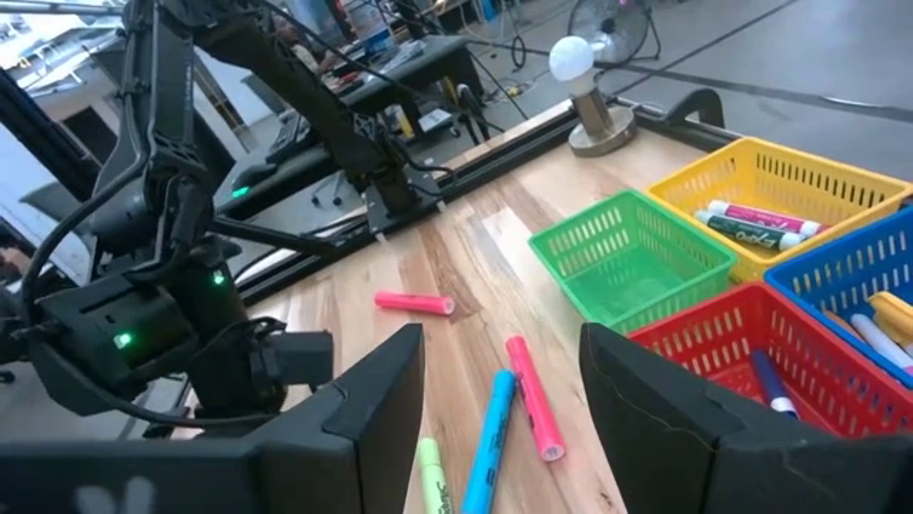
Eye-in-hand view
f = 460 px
Coming at the magenta marker at pixel column 765, row 219 from the side opposite the gripper: is that from the left or right in the image? Format: JSON
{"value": "right"}
If this photo were flipped vertically, which side would the green basket at pixel column 635, row 264 be on, left or right? Format: JSON
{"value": "right"}
If you counted objects on each side of the photo's vertical midline, which side's count, right or left, would leave out the magenta marker at pixel column 765, row 219? Format: JSON
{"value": "left"}
